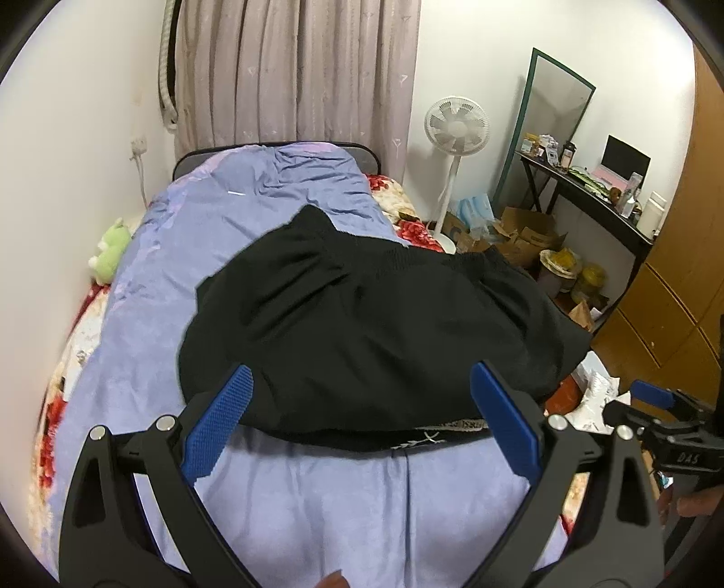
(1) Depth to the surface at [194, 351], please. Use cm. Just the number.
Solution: 25.4
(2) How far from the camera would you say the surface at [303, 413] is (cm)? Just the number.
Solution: 27.5
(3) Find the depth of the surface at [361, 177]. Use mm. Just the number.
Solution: 1092
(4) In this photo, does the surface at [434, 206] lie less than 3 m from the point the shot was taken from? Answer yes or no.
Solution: yes
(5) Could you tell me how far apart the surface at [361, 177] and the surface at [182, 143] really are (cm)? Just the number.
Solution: 96.3
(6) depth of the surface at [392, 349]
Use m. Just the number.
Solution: 0.294
